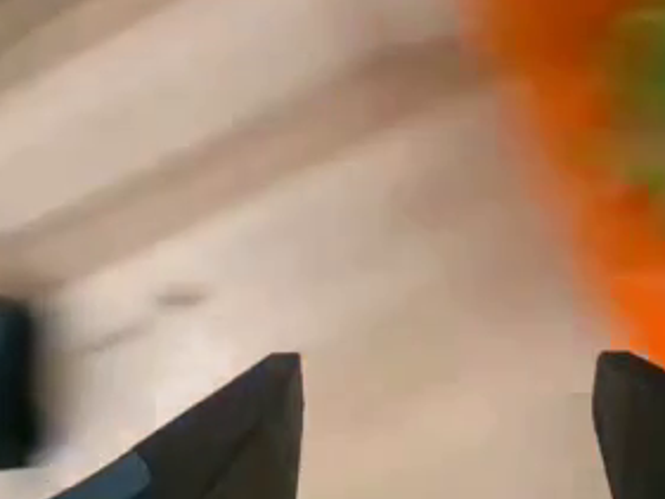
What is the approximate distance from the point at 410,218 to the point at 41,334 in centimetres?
11.9

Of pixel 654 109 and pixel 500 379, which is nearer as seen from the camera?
pixel 654 109

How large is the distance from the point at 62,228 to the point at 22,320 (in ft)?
0.10

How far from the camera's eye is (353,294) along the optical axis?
0.741ft

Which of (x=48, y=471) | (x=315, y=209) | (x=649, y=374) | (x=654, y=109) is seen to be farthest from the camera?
(x=48, y=471)

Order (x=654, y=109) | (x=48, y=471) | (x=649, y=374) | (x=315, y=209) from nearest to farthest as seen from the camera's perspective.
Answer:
1. (x=649, y=374)
2. (x=654, y=109)
3. (x=315, y=209)
4. (x=48, y=471)

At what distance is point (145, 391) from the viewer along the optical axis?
240 millimetres

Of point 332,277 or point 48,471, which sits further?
point 48,471

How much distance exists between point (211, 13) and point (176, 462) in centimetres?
17.0

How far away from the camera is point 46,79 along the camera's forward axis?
228 mm

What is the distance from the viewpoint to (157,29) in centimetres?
22.1

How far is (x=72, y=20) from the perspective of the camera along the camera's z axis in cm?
22.4

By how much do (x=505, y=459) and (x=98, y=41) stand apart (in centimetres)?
17.1

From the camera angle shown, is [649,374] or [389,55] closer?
[649,374]

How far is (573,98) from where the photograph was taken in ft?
0.67

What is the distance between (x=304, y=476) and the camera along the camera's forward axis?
0.779 feet

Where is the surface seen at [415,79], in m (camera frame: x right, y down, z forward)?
(0.023, -0.047, 0.213)

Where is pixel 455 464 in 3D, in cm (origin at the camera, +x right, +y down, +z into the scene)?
(3.8, 6.6, 23.0)

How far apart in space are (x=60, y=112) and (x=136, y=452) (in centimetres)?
17.6

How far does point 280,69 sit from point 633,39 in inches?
3.81

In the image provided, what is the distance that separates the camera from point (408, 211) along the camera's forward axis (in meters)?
0.22

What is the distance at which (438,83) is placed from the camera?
8.35 inches

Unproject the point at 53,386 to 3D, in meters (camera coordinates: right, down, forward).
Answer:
(-0.086, 0.043, 0.244)
